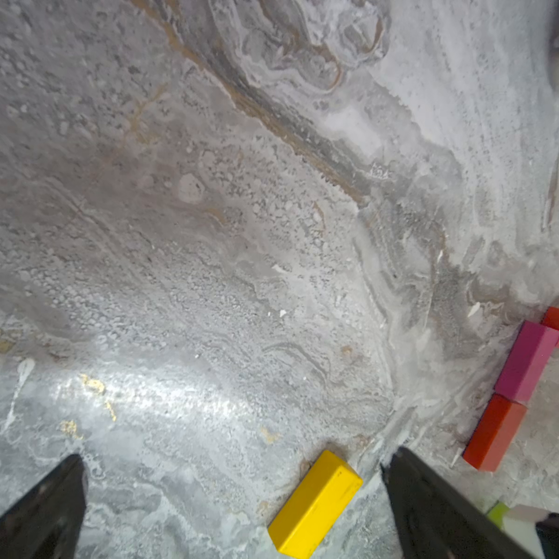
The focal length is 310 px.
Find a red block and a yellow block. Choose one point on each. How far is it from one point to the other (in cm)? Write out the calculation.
Red block: pixel (502, 418), depth ≈ 25.5 cm
Yellow block: pixel (300, 527), depth ≈ 18.1 cm
Difference across the image ≈ 18.2 cm
Depth difference = 25.5 − 18.1 = 7.4 cm
Distance = √(difference across the image² + depth difference²) = √(18.2² + 7.4²) = 19.6 cm
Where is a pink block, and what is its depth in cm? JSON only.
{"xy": [536, 342], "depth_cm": 24.5}
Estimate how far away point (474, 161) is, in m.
0.179
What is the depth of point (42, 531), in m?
0.071
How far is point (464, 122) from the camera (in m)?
0.168
